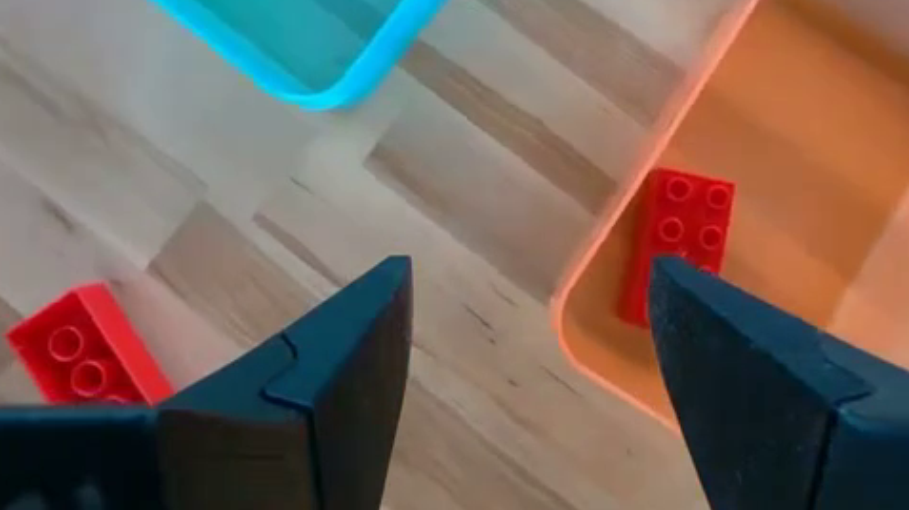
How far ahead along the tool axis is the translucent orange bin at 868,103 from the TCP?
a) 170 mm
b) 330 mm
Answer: a) 170 mm
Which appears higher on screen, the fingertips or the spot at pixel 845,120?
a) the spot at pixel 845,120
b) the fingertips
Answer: a) the spot at pixel 845,120
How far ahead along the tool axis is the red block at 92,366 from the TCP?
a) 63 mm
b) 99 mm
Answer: b) 99 mm
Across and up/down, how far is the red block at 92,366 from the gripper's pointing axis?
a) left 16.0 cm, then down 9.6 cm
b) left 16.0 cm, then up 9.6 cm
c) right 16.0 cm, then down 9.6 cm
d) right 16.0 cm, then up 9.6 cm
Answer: a) left 16.0 cm, then down 9.6 cm
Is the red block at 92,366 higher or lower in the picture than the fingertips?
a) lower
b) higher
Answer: a) lower
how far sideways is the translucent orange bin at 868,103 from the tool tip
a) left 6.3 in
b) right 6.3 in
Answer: b) right 6.3 in
